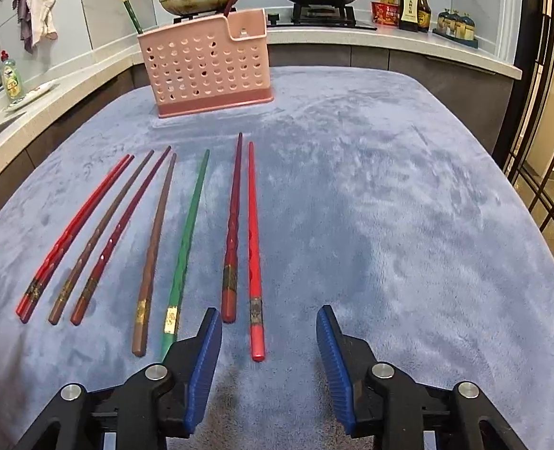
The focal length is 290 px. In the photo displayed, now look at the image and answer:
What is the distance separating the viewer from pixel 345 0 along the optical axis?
2.625 ft

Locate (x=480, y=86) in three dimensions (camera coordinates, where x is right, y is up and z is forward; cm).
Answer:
(69.9, 49.1, 75.5)

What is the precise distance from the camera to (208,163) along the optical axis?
0.997ft

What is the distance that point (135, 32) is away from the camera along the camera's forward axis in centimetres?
95.9

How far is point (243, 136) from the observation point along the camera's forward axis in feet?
1.117

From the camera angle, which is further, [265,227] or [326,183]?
[326,183]

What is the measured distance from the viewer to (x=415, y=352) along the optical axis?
0.474 ft

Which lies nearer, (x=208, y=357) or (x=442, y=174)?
(x=208, y=357)

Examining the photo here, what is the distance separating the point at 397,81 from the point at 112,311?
1.939 ft

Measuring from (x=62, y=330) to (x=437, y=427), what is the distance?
236 millimetres

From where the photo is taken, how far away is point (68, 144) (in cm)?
42.4

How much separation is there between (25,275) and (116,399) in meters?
0.251

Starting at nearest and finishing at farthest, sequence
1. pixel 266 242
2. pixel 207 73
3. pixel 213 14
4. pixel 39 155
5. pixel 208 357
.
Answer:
pixel 208 357, pixel 266 242, pixel 207 73, pixel 39 155, pixel 213 14

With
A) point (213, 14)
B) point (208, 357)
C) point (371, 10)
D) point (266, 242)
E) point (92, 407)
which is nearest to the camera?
point (92, 407)

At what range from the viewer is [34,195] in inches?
12.39

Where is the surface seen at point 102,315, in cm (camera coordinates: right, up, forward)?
(-12.5, -6.3, 17.7)

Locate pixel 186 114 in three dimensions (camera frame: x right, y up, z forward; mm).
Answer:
(-138, 173, 420)

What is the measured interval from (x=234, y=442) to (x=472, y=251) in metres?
0.210

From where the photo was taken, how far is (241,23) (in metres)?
0.379

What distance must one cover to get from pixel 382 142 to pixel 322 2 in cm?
85.1

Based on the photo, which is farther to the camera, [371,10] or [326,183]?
[371,10]

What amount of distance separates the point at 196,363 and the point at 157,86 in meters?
0.434

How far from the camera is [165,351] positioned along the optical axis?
6.09 inches
